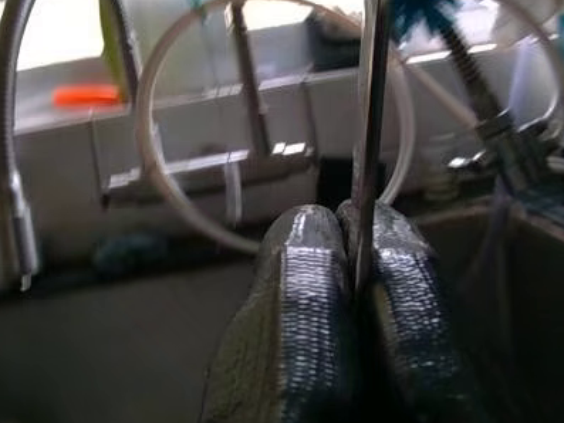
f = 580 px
What depth does the camera see the surface at (x=141, y=239) at? Give it in inches.
Answer: 19.9 inches.
The surface at (x=293, y=29) farther than the surface at (x=344, y=283) by? Give it in inches.
Answer: 18.4 inches.
how far is the surface at (x=510, y=128) from the surface at (x=293, y=29) in real life
Give it in inches.
Answer: 10.1 inches.
